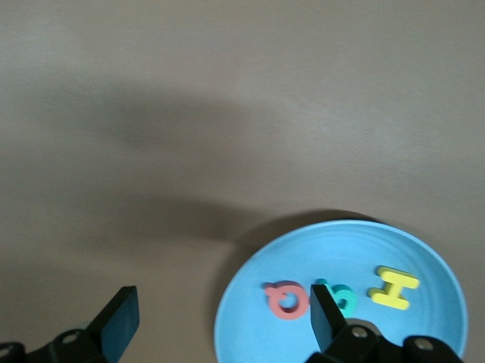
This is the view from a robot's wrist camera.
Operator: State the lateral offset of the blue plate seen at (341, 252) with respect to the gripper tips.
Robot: Right by 9.0 cm.
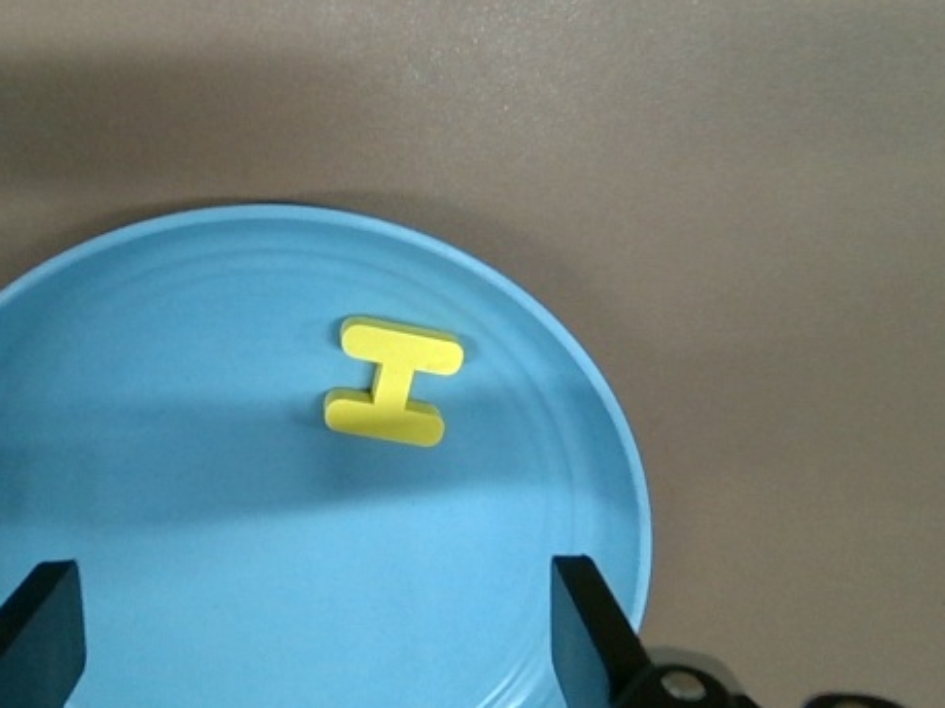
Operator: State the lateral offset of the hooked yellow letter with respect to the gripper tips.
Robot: Right by 1.4 cm.
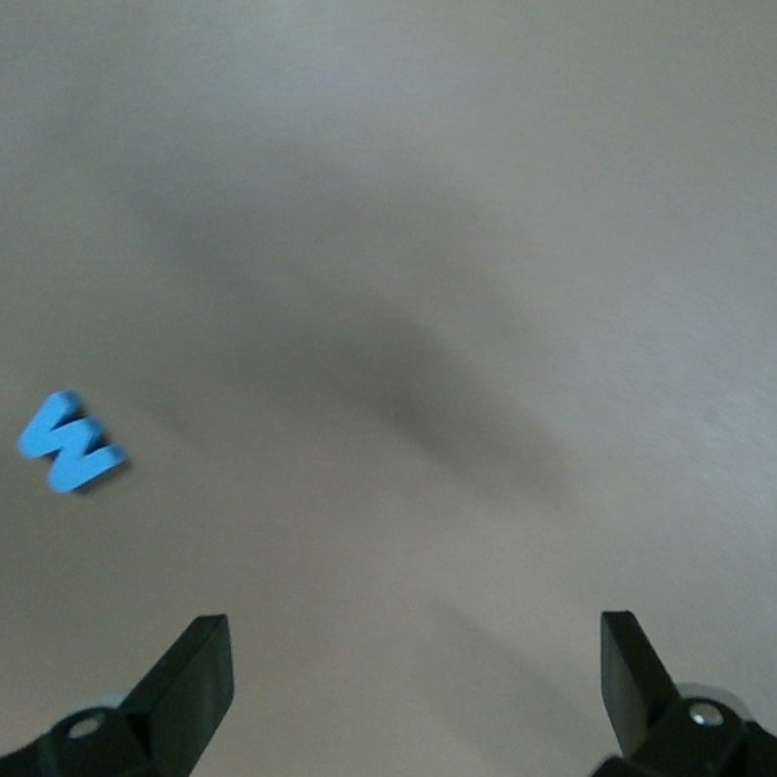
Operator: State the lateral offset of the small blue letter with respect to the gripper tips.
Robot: Left by 14.8 cm.
